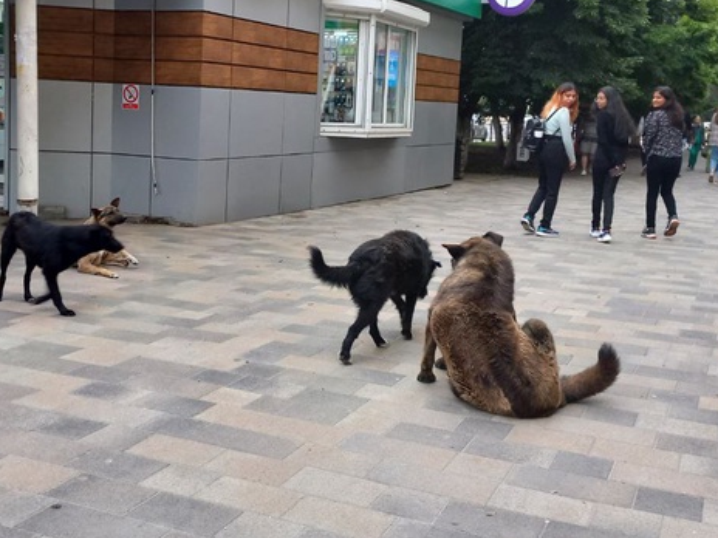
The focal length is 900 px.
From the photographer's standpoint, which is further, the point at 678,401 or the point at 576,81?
the point at 576,81

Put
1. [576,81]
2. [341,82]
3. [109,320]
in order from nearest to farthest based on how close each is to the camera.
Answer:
[109,320], [341,82], [576,81]

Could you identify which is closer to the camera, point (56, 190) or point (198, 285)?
point (198, 285)

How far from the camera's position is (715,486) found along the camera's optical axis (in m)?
3.88

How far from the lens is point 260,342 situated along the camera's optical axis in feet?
18.8

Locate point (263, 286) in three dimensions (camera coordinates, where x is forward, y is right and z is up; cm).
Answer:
(735, -78, -14)

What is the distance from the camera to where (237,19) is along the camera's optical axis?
10.3 m

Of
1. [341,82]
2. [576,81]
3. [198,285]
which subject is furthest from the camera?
[576,81]

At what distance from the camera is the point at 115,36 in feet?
33.2

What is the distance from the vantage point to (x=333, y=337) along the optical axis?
597 cm

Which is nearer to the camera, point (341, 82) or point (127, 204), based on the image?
point (127, 204)

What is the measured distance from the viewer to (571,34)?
63.5 ft

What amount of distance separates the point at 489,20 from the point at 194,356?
16546 millimetres

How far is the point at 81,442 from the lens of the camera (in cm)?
396

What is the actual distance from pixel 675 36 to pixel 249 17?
1520 cm

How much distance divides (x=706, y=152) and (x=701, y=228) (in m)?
23.8

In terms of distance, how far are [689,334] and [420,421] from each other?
9.43 ft

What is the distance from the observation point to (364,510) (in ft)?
11.4

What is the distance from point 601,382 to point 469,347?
725 millimetres

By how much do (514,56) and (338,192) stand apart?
27.3 feet

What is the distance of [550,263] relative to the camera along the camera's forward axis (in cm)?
914

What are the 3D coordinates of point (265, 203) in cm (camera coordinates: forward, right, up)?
(1149, -120, 84)

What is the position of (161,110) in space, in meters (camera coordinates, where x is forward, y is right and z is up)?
(10.00, -2.22, 1.78)
